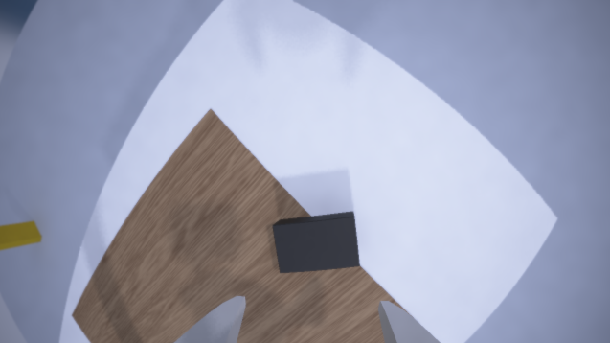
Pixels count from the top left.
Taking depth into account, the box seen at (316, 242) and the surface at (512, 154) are 134.4 centimeters apart.
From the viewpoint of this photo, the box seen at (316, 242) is 24.1 centimeters away.
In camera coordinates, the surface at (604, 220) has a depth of 94.1 centimeters.
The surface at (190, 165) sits 29.6 centimeters from the camera.
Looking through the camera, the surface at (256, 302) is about 28.4 centimeters away.
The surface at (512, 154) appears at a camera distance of 107.8 centimeters.
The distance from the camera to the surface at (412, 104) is 26.0 centimeters.
